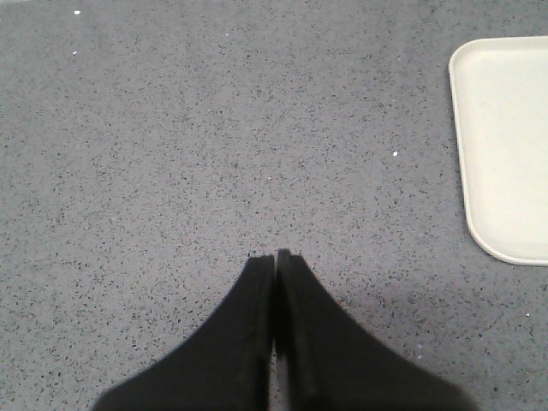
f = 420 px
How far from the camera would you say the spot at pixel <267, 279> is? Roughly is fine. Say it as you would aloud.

One hundred four millimetres

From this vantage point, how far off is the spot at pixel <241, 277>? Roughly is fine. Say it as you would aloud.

One hundred six millimetres

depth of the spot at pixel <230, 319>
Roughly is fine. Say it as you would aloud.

Eighty-four millimetres

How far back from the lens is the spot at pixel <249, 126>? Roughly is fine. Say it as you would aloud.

Four hundred eleven millimetres

